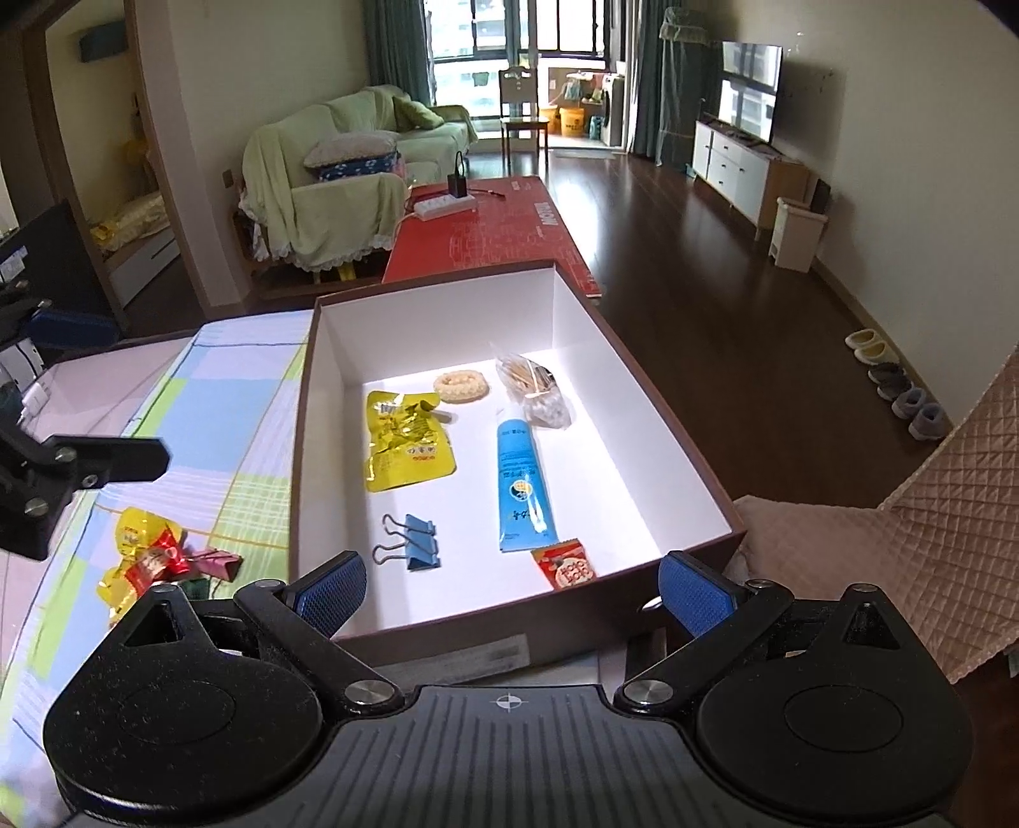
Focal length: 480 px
Is the width of the yellow packet at (x=408, y=446) over 10 cm? Reply YES or NO.
NO

Pretend the robot grabs the blue binder clip and brings it to the red snack packet at (x=567, y=567). Does the gripper carry it left or right in the frame?
Right

For reaching the yellow packet at (x=408, y=446), does the brown box at (x=440, y=313) go up or down in the picture?
Down

To drag the brown box at (x=440, y=313) across to the blue tube, does it go up or down in the image?
Down

Compared with the brown box at (x=440, y=313), is the red snack packet at (x=567, y=567) down or up in the picture?
Down

